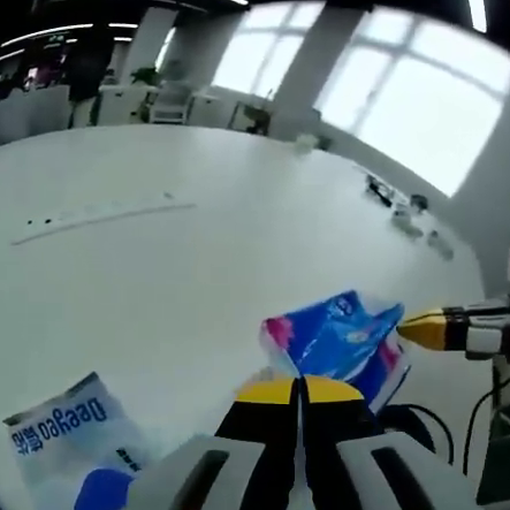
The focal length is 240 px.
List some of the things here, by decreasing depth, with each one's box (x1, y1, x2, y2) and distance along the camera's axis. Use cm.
- white chair: [149, 83, 192, 124]; 203.8 cm
- black small object: [410, 193, 428, 212]; 126.6 cm
- black small object: [366, 175, 393, 207]; 101.0 cm

